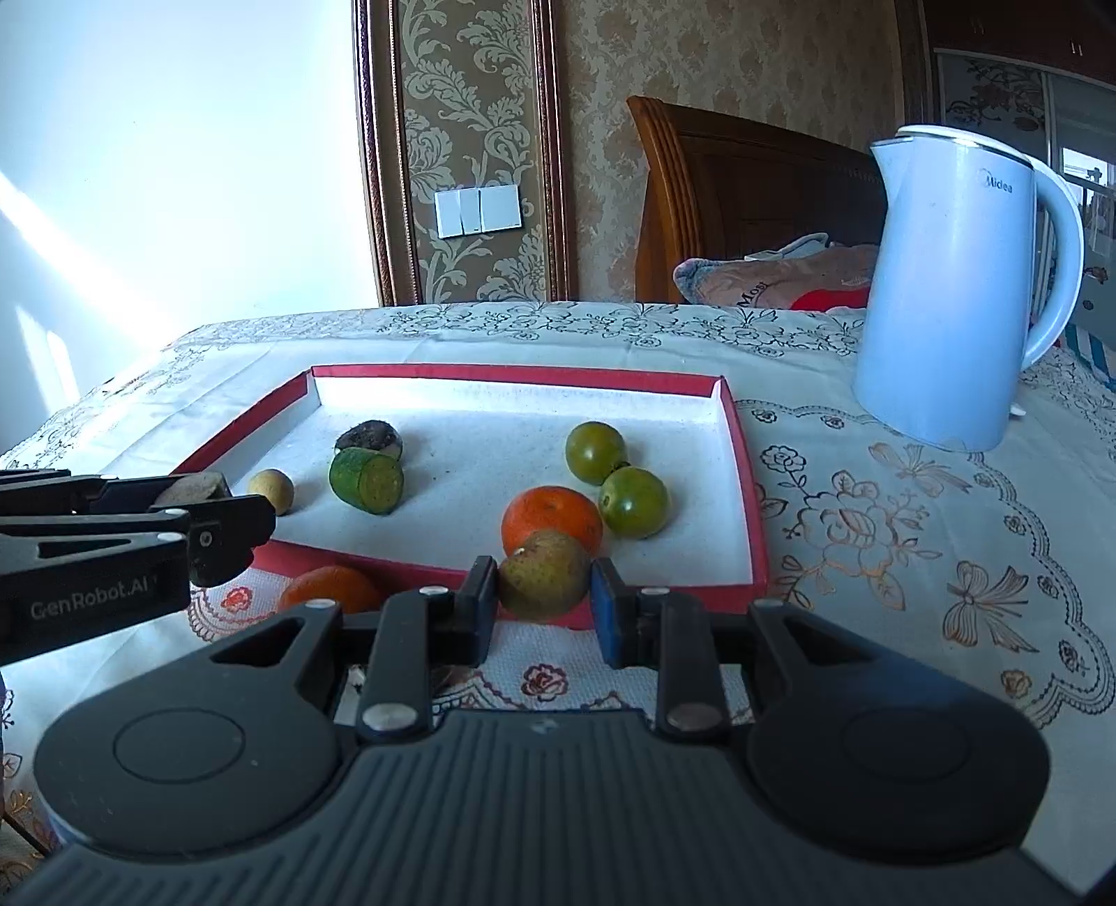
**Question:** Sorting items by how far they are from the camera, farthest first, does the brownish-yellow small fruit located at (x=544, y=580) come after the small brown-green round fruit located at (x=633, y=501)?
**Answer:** Yes

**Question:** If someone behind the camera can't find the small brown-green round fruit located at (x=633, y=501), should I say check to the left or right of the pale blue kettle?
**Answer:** Left

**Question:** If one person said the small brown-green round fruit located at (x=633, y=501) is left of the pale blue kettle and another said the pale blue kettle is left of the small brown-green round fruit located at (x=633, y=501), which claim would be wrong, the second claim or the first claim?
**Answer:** The second claim

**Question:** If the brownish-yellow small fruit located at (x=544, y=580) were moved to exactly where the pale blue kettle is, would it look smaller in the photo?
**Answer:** Yes

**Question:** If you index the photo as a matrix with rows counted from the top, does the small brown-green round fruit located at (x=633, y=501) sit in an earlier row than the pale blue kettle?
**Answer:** No

